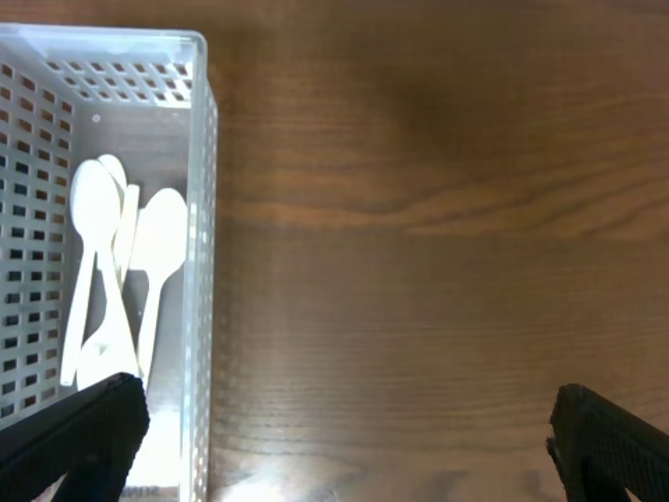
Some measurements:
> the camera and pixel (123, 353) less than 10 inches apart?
No
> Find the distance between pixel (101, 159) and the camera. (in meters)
About 0.338 meters
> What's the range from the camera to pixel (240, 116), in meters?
About 0.350 meters
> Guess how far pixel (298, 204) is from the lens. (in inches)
About 13.7 inches
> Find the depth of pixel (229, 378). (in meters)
About 0.340 meters
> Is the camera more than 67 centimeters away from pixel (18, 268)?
No
